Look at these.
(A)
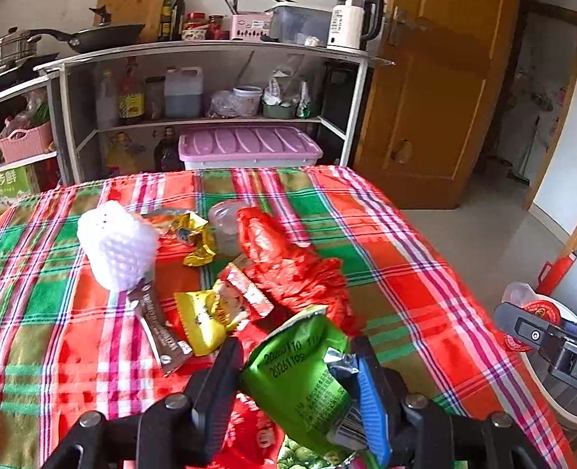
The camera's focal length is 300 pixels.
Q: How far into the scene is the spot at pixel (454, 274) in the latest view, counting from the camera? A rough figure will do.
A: Roughly 0.29 metres.
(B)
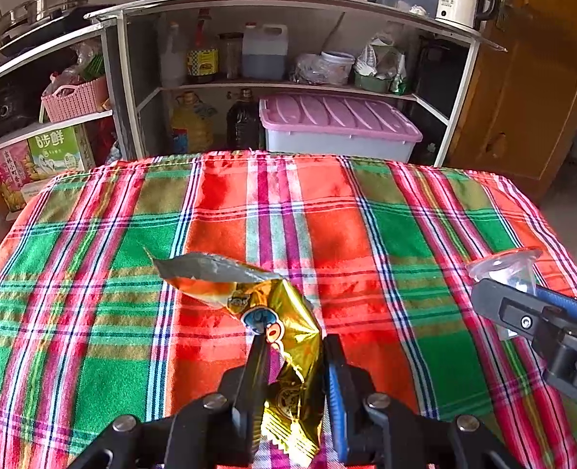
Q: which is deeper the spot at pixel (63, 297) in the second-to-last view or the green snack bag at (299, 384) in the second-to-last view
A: The spot at pixel (63, 297) in the second-to-last view.
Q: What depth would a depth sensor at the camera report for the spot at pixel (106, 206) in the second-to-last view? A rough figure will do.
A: Roughly 0.21 metres.
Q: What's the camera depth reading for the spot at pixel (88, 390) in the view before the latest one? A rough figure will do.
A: Roughly 0.15 metres.
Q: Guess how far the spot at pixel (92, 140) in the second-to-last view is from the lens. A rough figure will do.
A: Roughly 0.97 metres.
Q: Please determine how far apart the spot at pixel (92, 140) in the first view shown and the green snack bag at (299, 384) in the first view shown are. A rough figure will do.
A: Roughly 1.25 metres.
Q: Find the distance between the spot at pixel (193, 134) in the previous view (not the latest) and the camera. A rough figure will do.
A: Roughly 1.11 metres.
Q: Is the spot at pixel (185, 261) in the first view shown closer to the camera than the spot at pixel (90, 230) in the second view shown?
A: Nope.
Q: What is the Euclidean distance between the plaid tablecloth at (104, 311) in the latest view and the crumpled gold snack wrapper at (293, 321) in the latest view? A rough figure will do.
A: Roughly 0.12 metres.
